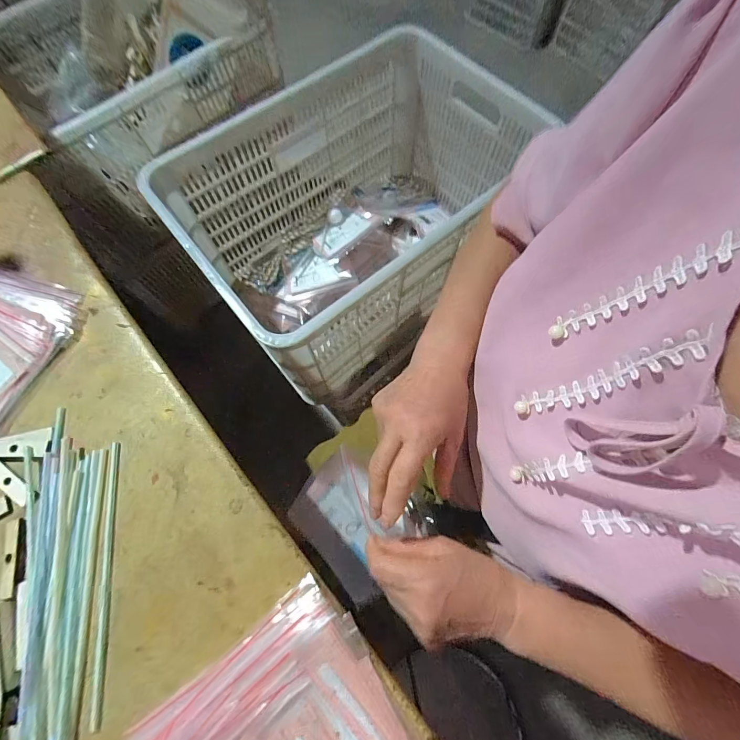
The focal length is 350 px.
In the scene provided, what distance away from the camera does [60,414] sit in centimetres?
33.9

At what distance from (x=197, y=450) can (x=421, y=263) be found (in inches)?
17.06

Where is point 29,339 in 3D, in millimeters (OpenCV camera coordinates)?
(-341, -31, 350)

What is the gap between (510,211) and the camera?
0.34 metres

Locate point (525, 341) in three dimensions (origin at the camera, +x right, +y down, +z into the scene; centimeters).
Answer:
(12.6, -2.3, 28.3)

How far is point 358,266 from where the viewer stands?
79.7 cm

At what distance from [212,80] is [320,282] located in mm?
408

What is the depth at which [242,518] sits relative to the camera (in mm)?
304

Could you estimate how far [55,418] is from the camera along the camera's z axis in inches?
13.27

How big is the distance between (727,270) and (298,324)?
0.70 meters

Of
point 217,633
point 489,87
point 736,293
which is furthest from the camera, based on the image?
point 489,87

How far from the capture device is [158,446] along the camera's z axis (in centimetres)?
32.8

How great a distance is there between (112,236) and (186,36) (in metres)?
0.43

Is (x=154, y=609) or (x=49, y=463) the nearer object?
(x=154, y=609)

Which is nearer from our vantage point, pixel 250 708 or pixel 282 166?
pixel 250 708

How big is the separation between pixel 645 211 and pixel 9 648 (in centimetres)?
53.4

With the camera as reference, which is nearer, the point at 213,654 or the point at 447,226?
the point at 213,654

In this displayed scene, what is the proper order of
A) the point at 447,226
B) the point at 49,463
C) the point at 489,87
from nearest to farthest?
the point at 49,463, the point at 447,226, the point at 489,87

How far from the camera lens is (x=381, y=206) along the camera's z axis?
2.754 ft

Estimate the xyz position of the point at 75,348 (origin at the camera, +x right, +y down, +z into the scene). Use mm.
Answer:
(-304, -22, 361)

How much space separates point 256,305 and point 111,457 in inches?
21.47

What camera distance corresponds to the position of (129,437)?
33.2cm

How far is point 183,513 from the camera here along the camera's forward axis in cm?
30.8
